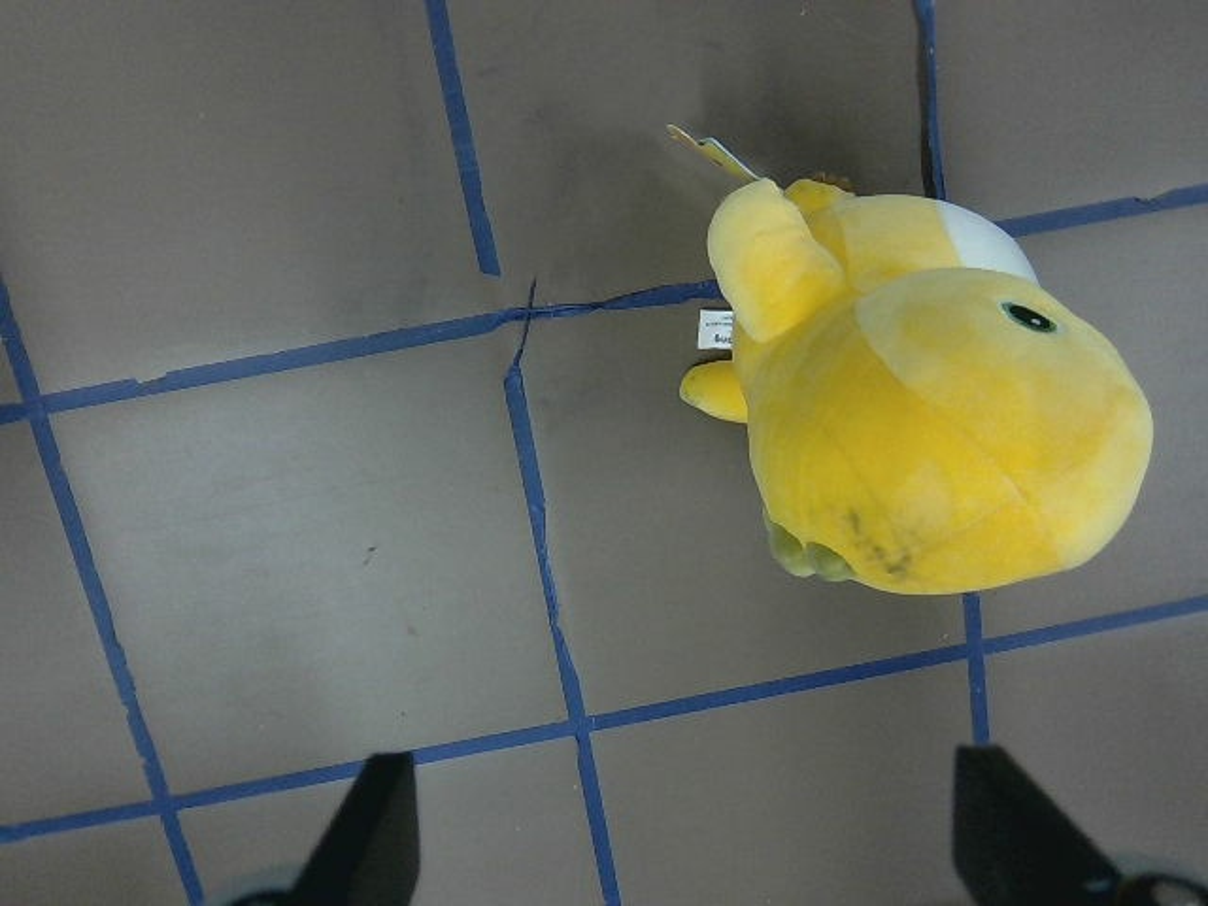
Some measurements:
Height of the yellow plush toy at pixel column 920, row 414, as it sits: 223mm
